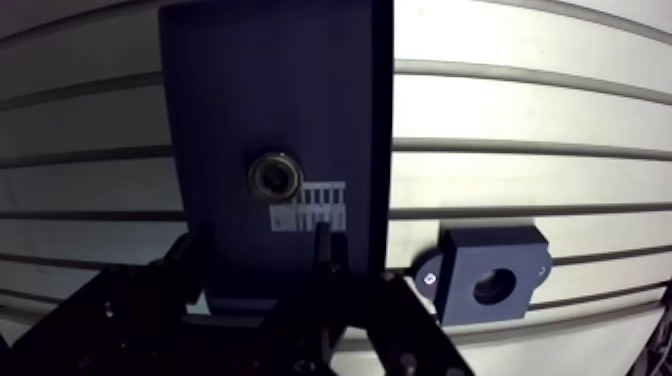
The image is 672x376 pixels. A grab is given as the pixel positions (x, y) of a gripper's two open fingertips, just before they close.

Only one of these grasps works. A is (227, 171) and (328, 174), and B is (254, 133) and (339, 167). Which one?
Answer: A

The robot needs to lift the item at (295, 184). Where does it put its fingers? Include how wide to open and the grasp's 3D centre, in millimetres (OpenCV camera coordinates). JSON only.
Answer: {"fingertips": [[235, 163], [318, 193]], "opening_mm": 56, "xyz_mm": [-34, -12, 239]}

